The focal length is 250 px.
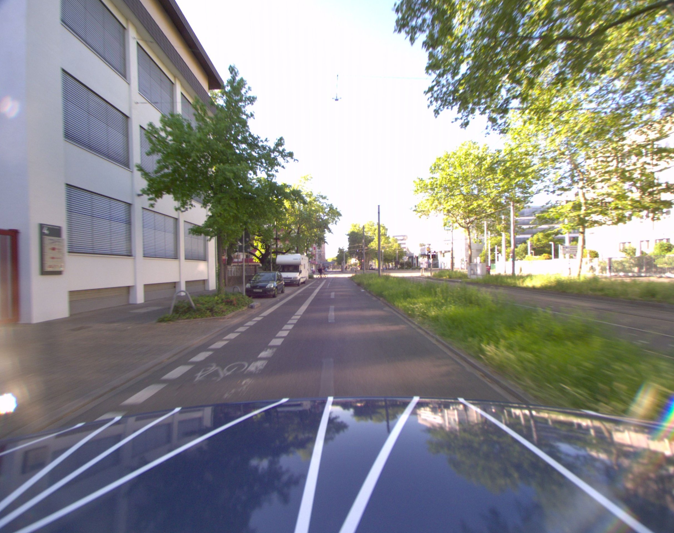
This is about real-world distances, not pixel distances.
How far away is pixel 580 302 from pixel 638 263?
98.0 ft

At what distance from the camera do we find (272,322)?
315 inches

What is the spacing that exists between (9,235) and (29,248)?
493mm

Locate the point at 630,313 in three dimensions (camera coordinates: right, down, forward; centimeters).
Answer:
(958, 154, 854)

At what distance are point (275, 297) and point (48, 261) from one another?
848 centimetres

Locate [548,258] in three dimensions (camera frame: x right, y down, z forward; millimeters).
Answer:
(34253, -1188, 42180)

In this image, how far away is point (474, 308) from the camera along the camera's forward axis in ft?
23.0

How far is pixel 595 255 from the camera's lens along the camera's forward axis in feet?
114

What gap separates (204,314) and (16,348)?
3911mm

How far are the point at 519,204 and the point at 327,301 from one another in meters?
23.3

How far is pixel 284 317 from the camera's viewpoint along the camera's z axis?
886 cm

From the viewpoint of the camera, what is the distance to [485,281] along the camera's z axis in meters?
19.1

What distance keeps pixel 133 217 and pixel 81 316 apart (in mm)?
4394

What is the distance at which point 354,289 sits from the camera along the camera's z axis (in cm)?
1856

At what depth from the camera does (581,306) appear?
10062 millimetres

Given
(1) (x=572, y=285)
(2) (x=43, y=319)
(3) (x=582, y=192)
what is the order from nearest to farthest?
(2) (x=43, y=319), (1) (x=572, y=285), (3) (x=582, y=192)

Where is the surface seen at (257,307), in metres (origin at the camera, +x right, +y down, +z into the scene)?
(-3.37, 1.74, 10.58)

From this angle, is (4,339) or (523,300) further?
(523,300)

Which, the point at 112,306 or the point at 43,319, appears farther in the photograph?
the point at 112,306

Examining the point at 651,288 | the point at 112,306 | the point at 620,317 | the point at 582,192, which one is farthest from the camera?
the point at 582,192

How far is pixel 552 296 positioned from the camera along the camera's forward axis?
12.8 m

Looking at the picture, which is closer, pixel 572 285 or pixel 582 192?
pixel 572 285

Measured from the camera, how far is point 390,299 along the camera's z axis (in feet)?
33.9
